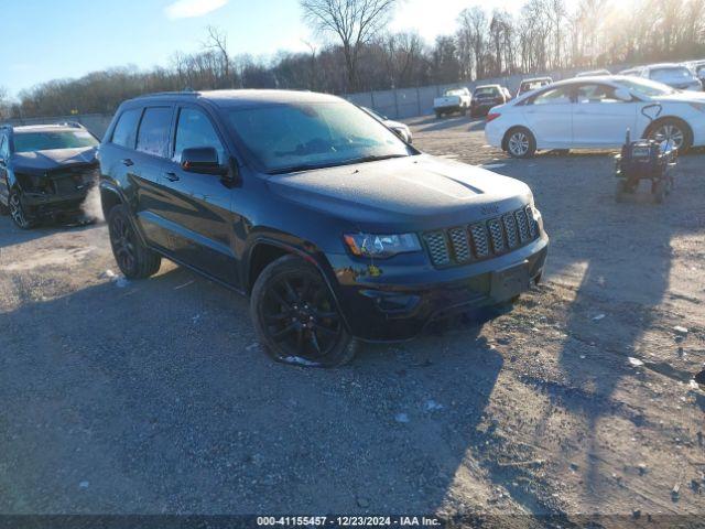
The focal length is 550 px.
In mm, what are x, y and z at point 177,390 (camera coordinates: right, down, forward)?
(-1155, 834, 3650)

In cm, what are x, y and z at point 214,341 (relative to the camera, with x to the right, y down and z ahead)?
(-110, 61, 438)

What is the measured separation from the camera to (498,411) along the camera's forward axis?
3156mm

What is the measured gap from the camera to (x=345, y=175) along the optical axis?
3.89 meters

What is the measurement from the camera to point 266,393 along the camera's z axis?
3.52m

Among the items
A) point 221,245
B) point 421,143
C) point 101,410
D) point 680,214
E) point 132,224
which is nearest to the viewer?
point 101,410

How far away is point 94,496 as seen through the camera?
8.86 feet

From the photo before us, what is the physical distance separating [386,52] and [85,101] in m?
43.8

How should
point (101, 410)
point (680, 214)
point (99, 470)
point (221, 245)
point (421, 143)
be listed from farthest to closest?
point (421, 143), point (680, 214), point (221, 245), point (101, 410), point (99, 470)

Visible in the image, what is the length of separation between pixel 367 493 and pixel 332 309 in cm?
125

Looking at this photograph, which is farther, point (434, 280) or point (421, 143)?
point (421, 143)

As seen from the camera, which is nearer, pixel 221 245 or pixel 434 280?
pixel 434 280

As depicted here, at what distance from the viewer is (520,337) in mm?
4008

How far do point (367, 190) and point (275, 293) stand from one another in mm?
938

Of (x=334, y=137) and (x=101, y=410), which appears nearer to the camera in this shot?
(x=101, y=410)

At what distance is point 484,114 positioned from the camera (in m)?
29.9

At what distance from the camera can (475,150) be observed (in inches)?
595

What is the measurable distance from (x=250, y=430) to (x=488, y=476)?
1.33m

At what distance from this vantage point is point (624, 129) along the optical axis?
10.6 m

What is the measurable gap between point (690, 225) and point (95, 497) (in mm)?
6449

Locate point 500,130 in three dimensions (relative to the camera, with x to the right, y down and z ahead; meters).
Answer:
(3.30, -2.98, 12.30)

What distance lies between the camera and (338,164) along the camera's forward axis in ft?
13.8

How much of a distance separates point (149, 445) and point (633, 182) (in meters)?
6.83
